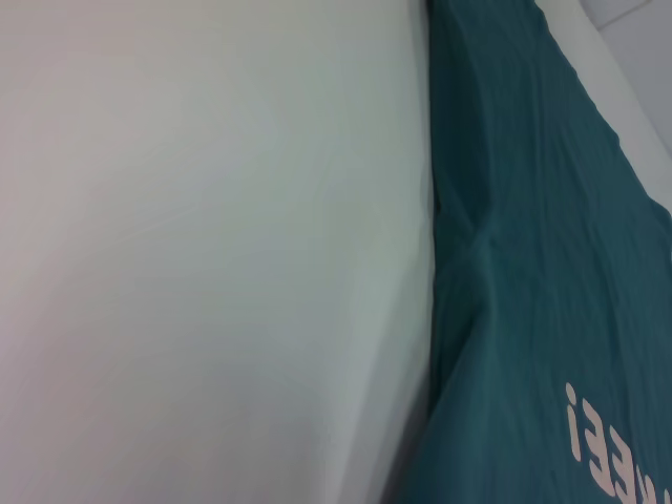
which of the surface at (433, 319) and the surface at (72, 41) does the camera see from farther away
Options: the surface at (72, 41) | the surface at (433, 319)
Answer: the surface at (433, 319)
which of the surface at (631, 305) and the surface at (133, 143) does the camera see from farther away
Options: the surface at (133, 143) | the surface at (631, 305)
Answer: the surface at (631, 305)
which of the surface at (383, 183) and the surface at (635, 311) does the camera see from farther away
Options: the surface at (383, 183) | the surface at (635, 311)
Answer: the surface at (635, 311)
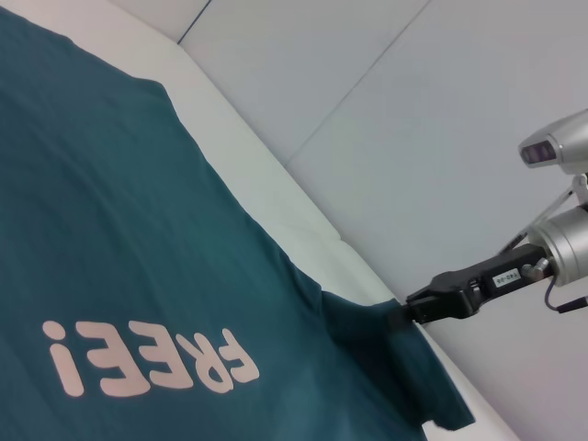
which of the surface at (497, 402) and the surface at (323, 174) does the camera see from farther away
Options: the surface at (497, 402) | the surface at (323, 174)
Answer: the surface at (323, 174)
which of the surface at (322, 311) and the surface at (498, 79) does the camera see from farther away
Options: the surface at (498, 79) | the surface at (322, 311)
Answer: the surface at (498, 79)
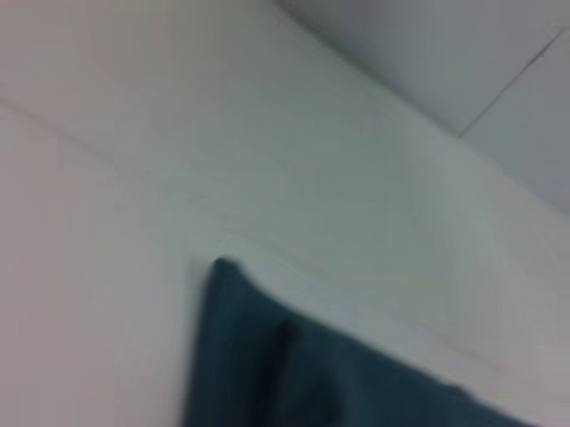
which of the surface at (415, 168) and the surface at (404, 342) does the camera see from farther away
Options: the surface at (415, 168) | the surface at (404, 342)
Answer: the surface at (415, 168)
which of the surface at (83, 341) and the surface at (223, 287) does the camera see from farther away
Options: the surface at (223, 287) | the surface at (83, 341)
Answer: the surface at (223, 287)
